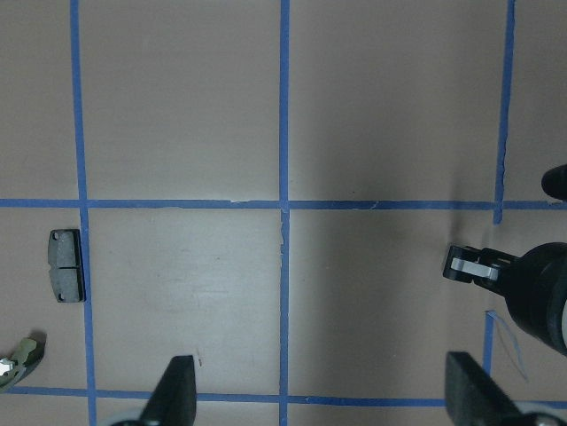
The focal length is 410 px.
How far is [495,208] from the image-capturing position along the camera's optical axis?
465mm

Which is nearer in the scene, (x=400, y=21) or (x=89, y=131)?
(x=400, y=21)

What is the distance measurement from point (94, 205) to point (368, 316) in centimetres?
35.1

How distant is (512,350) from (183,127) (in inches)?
18.24

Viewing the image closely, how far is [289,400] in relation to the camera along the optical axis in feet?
1.65

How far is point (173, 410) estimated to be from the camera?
11.9 cm

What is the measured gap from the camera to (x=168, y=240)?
0.49 metres

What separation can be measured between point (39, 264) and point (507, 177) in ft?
1.83

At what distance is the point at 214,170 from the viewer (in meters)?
0.48

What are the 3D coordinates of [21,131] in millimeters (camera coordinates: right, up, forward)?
(-311, 98, 483)

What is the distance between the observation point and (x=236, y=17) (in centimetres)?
45.6

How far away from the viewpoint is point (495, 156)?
45.9 cm

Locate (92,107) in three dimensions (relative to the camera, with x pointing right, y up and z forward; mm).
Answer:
(-224, 124, 476)

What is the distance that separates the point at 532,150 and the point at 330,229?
0.789 feet

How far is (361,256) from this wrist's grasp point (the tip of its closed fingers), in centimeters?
32.8

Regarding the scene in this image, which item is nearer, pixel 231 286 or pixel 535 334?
pixel 535 334

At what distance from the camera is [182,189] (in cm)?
48.1

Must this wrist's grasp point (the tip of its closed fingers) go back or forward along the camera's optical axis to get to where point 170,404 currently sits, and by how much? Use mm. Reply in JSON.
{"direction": "back", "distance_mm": 43}

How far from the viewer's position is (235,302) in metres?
0.49

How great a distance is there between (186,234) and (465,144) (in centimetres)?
33.6

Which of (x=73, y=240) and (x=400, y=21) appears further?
(x=73, y=240)

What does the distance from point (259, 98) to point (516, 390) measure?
17.99 inches

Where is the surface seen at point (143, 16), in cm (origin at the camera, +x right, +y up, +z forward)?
(-16.0, 22.3, 46.1)

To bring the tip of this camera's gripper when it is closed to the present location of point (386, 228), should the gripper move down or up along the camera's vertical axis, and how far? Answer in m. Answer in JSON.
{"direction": "up", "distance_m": 0.041}

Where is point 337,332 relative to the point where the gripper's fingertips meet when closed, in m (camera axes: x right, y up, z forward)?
(0.049, -0.083, 0.330)
